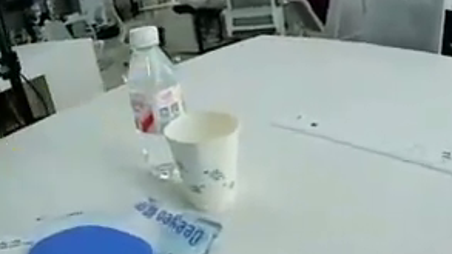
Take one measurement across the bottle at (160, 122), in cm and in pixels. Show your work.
Real size ≈ 18.0 cm
Edges: (141, 26), (172, 176)
Size in pixels = √((172 − 141)² + (176 − 26)²) = 153 px
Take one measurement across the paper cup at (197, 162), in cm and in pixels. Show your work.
Real size ≈ 5.8 cm
Edges: (176, 162), (236, 162)
Size in pixels = 236 − 176 = 60 px
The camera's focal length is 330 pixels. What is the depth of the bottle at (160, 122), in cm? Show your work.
Distance from the camera = focal length × real size ÷ size in pixels = 330 × 18.0 ÷ 153 = 38.8 cm
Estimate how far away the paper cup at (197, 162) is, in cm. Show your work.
Distance from the camera = focal length × real size ÷ size in pixels = 330 × 5.8 ÷ 60 = 31.9 cm
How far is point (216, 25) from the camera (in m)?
3.645
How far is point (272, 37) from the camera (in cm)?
107.8
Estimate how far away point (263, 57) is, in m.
0.848
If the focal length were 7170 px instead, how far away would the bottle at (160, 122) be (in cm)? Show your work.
Distance from the camera = focal length × real size ÷ size in pixels = 7170 × 18.0 ÷ 153 = 843.5 cm
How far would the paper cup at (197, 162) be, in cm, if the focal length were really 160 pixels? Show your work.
Distance from the camera = focal length × real size ÷ size in pixels = 160 × 5.8 ÷ 60 = 15.5 cm
